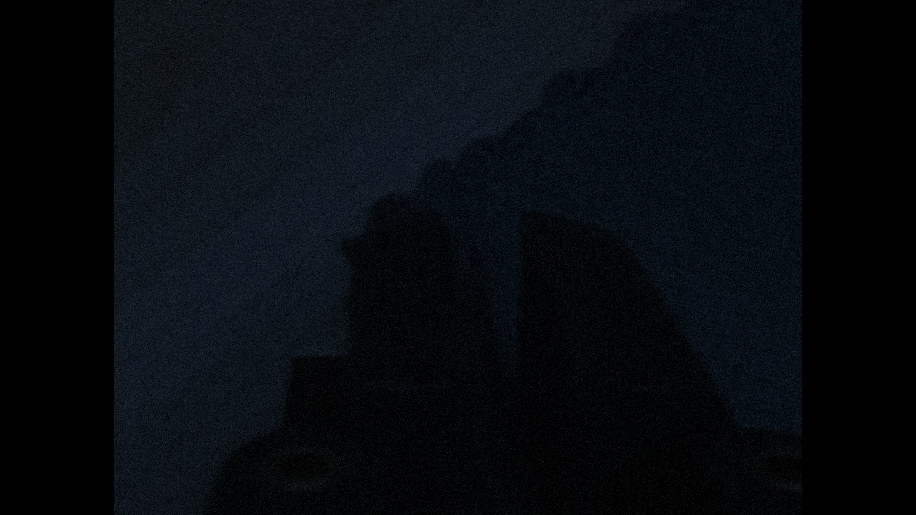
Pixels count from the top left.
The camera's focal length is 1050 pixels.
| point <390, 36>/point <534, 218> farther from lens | point <390, 36> |
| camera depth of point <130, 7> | 12.7 cm |
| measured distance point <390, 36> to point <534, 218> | 4.2 cm |
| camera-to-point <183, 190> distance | 11.8 cm |
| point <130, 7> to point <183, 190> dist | 2.7 cm |
